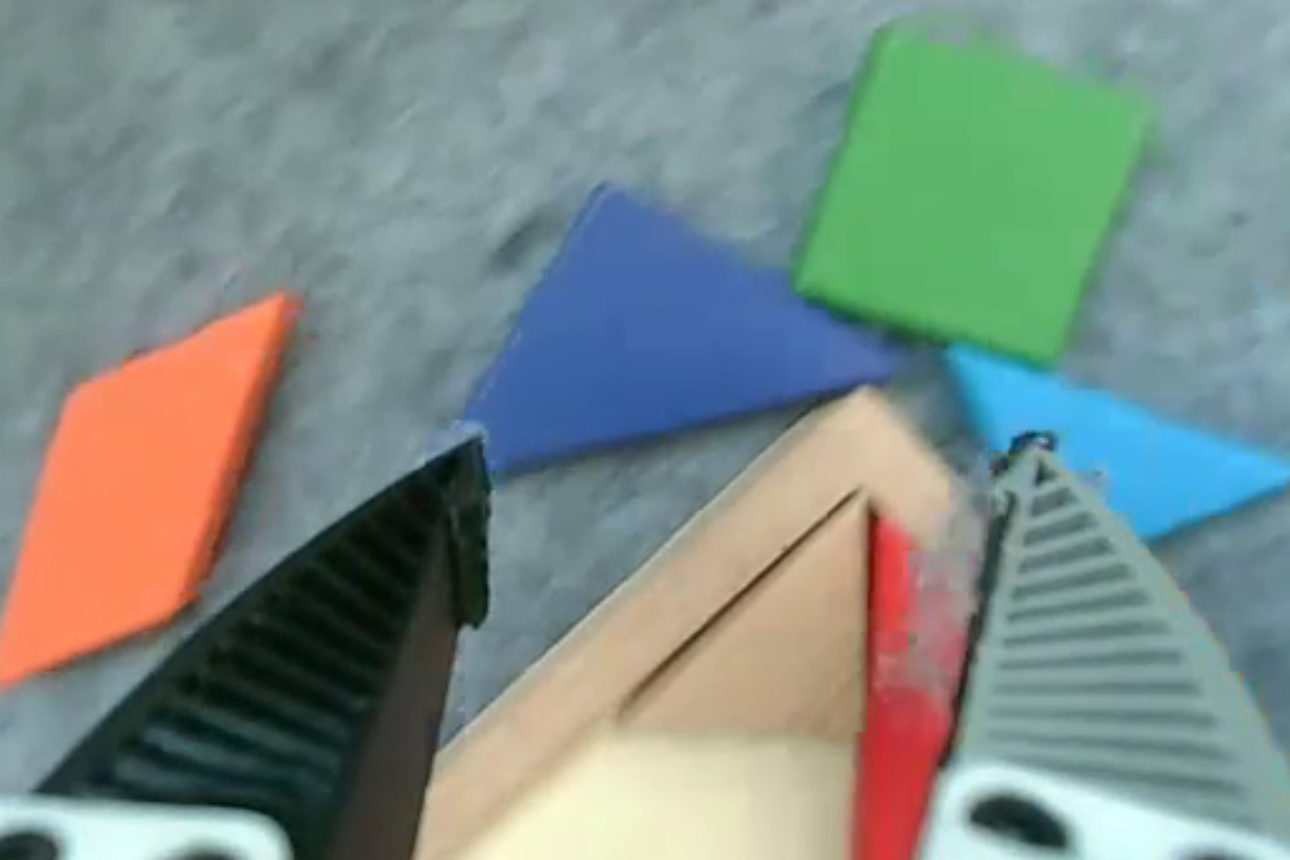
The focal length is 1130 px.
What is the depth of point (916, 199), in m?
0.14
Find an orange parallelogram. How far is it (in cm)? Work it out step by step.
Location: (147, 489)
Edge pixels: (46, 457), (229, 521)
Span in the image = sqrt((229 - 46)**2 + (521 - 457)**2) = 194 px
Real span ~ 2.7 cm
Distance from the camera = focal length * real span / span in the image = 1130 * 2.7 / 194 = 15.7 cm
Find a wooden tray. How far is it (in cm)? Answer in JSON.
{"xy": [735, 574], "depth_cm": 15.5}
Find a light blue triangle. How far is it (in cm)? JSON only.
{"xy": [1112, 446], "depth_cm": 14.8}
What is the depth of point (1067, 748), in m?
0.08
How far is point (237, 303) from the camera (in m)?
0.16
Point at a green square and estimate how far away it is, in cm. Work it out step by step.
Location: (974, 192)
Edge pixels: (926, 336), (1026, 56)
Span in the image = sqrt((1026 - 926)**2 + (336 - 56)**2) = 297 px
Real span ~ 3.6 cm
Distance from the camera = focal length * real span / span in the image = 1130 * 3.6 / 297 = 13.7 cm
